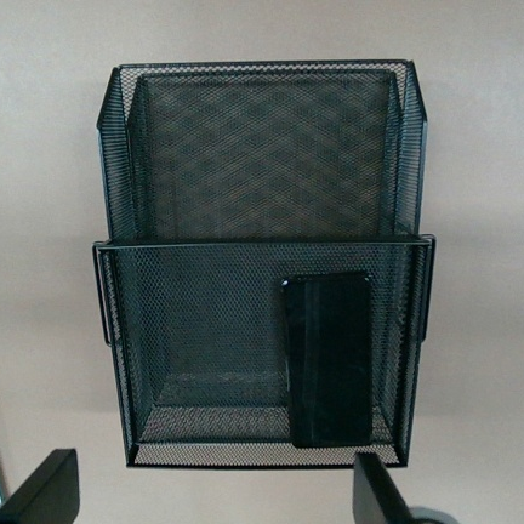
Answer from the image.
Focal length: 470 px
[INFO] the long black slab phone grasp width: 6.9 cm.
